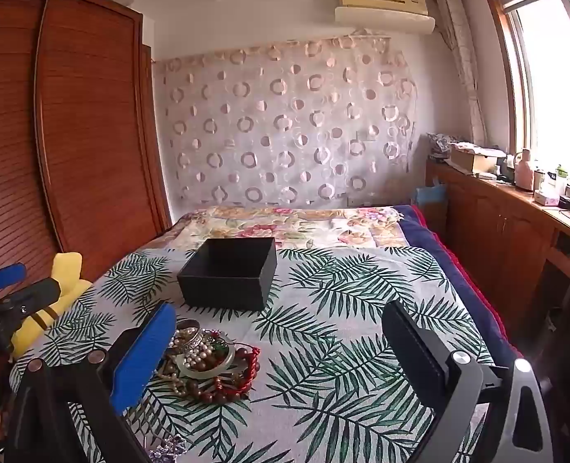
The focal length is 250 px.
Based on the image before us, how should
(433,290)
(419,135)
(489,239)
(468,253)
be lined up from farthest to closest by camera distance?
(419,135), (468,253), (489,239), (433,290)

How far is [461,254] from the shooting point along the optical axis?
1491 millimetres

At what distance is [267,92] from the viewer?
1945mm

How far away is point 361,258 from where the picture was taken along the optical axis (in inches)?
18.04

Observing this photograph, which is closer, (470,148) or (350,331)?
(350,331)

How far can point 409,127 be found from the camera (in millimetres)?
1902

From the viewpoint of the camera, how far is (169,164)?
7.427ft

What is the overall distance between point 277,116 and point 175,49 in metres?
1.269

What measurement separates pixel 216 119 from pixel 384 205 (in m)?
1.713

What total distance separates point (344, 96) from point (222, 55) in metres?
1.146

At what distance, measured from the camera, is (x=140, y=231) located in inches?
50.25

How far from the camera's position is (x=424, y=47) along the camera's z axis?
1589 millimetres

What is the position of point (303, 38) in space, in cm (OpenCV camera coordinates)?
(17.5, -167.5, 172.1)

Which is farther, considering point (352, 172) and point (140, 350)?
point (352, 172)

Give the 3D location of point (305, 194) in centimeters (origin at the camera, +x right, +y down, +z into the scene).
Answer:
(18.6, -33.6, 227.3)

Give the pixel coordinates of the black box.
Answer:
(231, 274)

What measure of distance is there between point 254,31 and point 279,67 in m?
0.457

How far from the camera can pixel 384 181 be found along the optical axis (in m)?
2.115
